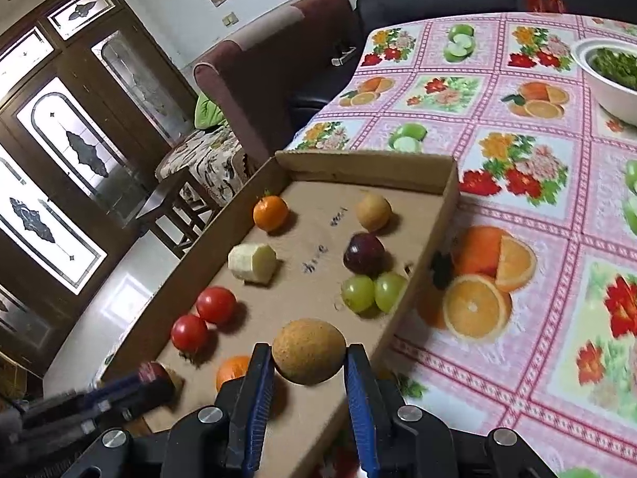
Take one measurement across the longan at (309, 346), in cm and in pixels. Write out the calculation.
Physical size ≈ 2.5 cm
Edges: (300, 385), (316, 319)
Size in pixels = √((316 - 300)² + (385 - 319)²) = 68 px
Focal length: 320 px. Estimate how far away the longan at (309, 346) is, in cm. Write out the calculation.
Depth = focal length × physical size / size in pixels = 320 × 2.5 / 68 = 11.8 cm
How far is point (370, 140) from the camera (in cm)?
33.9
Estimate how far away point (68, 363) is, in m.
2.185
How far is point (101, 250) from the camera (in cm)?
261.8
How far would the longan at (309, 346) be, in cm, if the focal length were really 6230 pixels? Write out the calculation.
Depth = focal length × physical size / size in pixels = 6230 × 2.5 / 68 = 229.0 cm
